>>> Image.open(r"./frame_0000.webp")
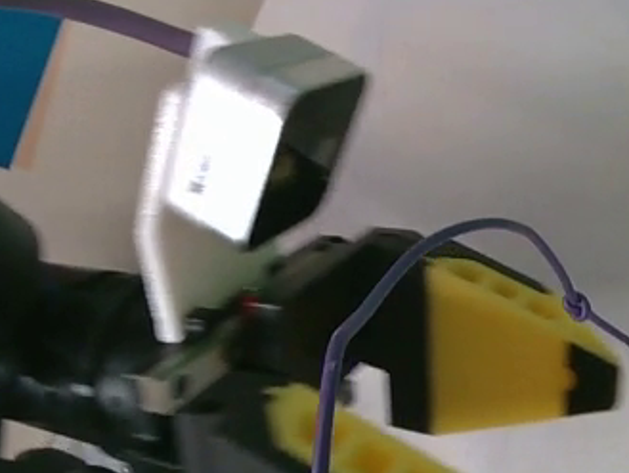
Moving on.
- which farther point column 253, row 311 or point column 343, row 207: Point column 343, row 207
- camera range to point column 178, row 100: 16.9 centimeters
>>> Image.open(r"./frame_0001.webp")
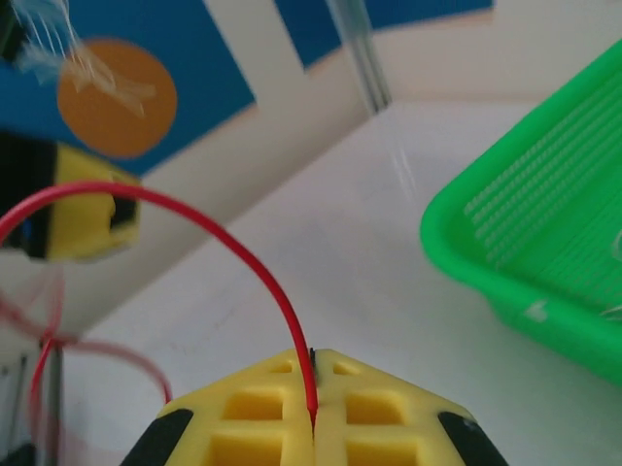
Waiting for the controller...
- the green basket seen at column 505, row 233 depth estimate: 31.0 centimeters
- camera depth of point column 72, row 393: 45.9 centimeters
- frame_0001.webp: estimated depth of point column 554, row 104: 31.7 centimeters
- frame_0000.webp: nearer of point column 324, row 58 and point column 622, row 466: Point column 324, row 58
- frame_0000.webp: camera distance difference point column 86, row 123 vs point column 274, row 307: 46.0 centimeters
